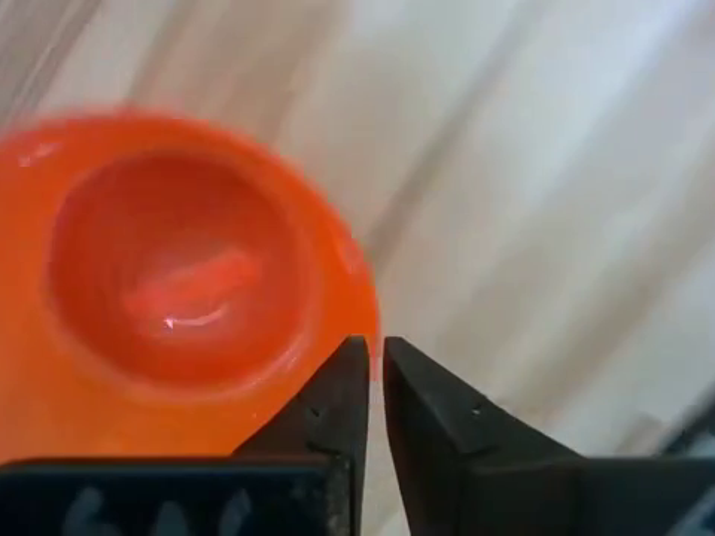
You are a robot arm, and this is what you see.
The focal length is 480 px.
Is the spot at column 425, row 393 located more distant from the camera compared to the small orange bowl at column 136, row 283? no
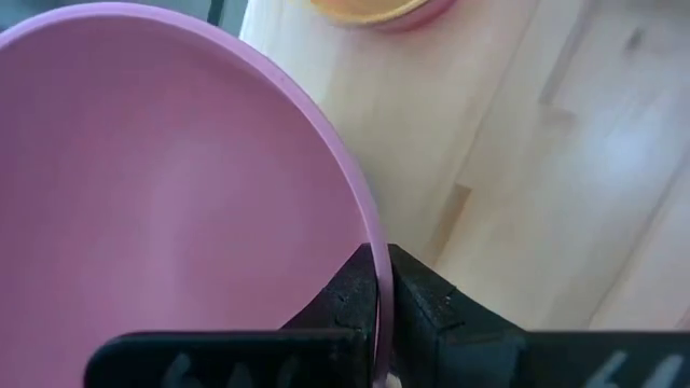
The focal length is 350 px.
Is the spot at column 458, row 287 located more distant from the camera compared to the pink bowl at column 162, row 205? yes
